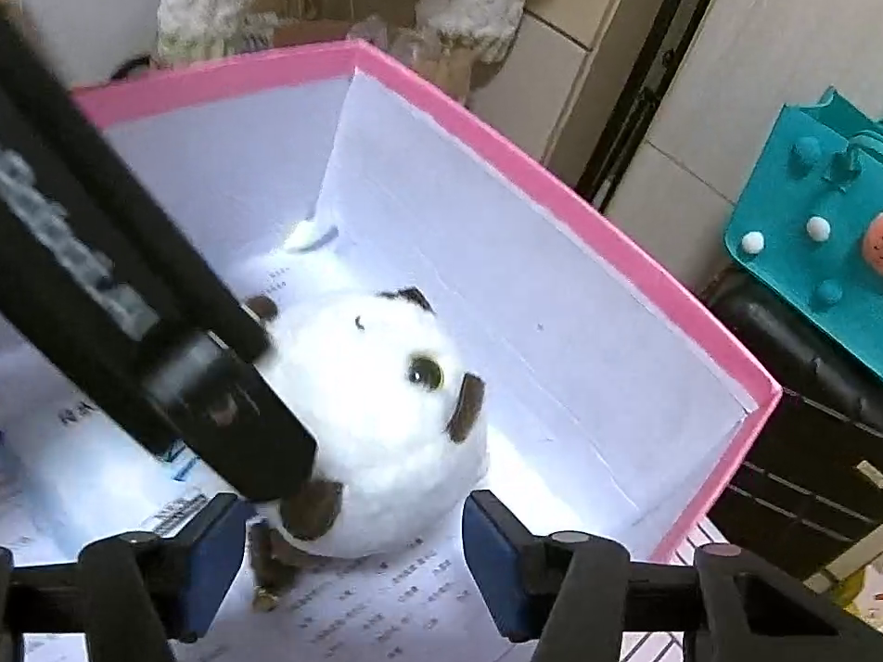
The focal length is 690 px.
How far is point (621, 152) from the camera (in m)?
0.910
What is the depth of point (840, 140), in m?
0.515
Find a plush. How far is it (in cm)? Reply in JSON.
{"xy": [371, 369], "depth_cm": 16.2}
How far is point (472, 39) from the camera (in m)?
1.000
